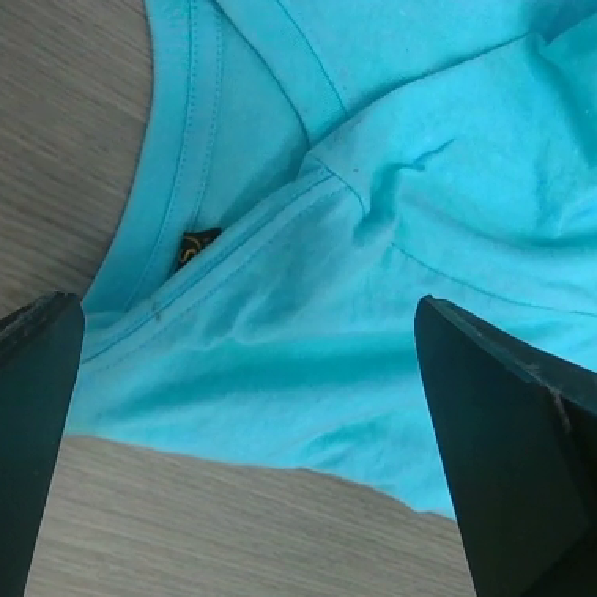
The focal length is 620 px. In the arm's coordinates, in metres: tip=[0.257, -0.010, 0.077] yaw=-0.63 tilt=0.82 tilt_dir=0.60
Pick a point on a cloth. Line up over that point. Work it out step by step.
Cloth: at (457, 76)
Where the gripper would land: (196, 275)
Offset right in the picture ≈ 0.099 m
Offset up in the picture ≈ 0.067 m
Picture right, in the arm's axes = (cos(yaw), sin(yaw)) = (cos(-0.63), sin(-0.63)) = (0.808, -0.589)
Picture up, in the arm's axes = (-sin(yaw), cos(yaw)) = (0.589, 0.808)
Move = offset right × picture right + offset up × picture up = 0.099 × (0.808, -0.589) + 0.067 × (0.589, 0.808) = (0.119, -0.004) m
Target = tip + move = (0.257, -0.010) + (0.119, -0.004) = (0.376, -0.014) m
Distance to move = √(0.119² + (-0.004)²) = 0.119 m
Already lined up (within 0.02 m)? 0.119 ≥ 0.02, so no
